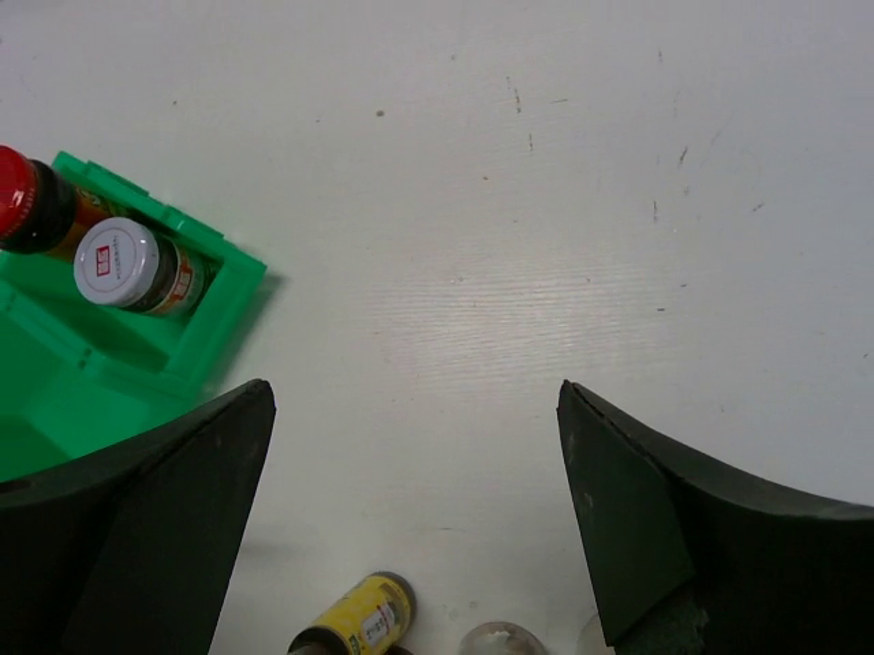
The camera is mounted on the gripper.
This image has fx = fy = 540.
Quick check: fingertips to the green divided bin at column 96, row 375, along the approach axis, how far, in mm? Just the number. 128
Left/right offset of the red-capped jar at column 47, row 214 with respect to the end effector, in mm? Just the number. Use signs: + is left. 256
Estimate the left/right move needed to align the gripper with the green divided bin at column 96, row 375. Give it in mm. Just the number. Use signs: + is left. 233
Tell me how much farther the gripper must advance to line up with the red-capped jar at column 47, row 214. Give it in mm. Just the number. 202
